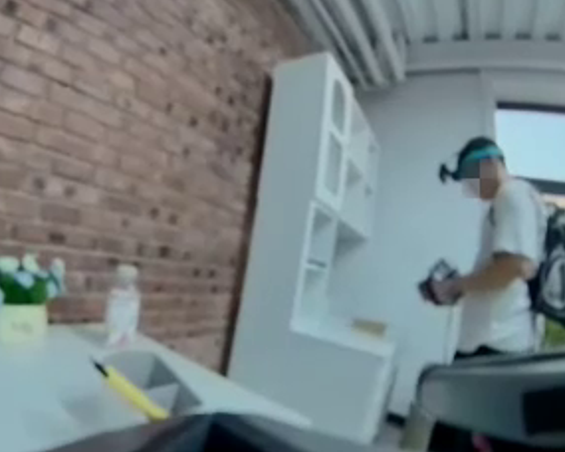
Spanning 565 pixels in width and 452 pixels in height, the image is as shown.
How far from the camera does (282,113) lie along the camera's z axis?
4.161 ft

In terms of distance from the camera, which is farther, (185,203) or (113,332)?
(185,203)

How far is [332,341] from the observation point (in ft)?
3.196

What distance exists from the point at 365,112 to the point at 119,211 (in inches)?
85.82

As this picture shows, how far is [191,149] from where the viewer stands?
977mm

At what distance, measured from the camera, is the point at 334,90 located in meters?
1.369

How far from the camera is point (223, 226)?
1143 millimetres

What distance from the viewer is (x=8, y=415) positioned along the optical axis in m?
0.209

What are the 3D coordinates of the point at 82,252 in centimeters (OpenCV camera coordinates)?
(-50.2, 5.8, 64.1)

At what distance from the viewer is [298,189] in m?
1.159

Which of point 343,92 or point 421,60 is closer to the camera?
point 343,92

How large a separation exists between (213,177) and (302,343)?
68.3 centimetres

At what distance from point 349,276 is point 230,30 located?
1.533m

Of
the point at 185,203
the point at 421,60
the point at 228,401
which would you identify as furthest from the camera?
the point at 421,60

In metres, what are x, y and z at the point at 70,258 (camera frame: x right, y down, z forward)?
(-0.518, 0.070, 0.611)

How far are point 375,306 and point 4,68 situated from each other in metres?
2.231

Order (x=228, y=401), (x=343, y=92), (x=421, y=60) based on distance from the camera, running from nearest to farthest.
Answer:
(x=228, y=401)
(x=343, y=92)
(x=421, y=60)

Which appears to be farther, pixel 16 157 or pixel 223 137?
pixel 223 137

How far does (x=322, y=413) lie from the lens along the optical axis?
3.038ft

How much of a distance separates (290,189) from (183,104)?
501mm

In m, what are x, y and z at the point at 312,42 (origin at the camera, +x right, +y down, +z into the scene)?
(0.231, -1.178, 1.852)

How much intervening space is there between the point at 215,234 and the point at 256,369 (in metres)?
0.553

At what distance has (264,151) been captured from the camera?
4.519ft
